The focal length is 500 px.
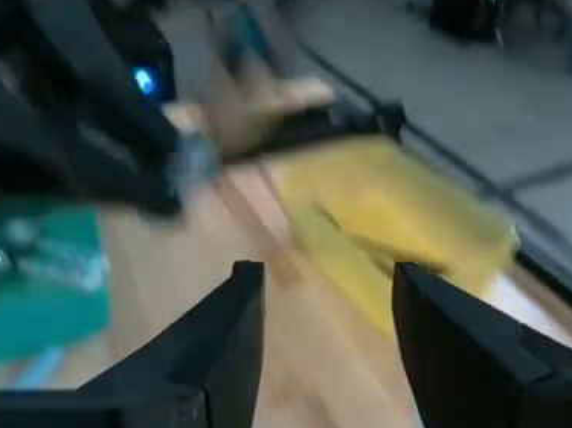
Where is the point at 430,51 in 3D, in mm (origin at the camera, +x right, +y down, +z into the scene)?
(960, -1079, 3240)

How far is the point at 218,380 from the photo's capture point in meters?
0.062

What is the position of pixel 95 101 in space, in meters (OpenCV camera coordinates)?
(-0.063, -0.037, 0.164)

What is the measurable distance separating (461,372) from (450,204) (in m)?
0.393

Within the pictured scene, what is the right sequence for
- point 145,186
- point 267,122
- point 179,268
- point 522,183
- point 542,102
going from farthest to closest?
point 542,102, point 522,183, point 267,122, point 179,268, point 145,186

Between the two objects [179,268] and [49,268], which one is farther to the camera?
[179,268]

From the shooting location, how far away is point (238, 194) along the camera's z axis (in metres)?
0.545

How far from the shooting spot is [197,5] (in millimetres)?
3946

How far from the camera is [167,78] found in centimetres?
194.0

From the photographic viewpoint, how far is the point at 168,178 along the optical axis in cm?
16.2

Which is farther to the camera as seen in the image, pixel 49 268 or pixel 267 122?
pixel 267 122

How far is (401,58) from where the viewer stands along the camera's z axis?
3120 millimetres

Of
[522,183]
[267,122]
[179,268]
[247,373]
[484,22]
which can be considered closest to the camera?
[247,373]

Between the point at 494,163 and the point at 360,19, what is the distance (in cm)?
213.1

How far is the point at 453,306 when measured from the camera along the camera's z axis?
8.4cm

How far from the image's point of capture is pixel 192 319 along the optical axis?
78 mm

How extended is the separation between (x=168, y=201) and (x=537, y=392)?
11.7cm

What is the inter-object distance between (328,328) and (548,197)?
1.854 meters

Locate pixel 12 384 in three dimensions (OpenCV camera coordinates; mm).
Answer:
(-191, 120, 351)

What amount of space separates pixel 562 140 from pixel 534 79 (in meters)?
0.735

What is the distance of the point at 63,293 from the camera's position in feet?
1.147

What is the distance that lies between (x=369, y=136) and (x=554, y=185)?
1.706 m

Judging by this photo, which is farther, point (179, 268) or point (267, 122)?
point (267, 122)
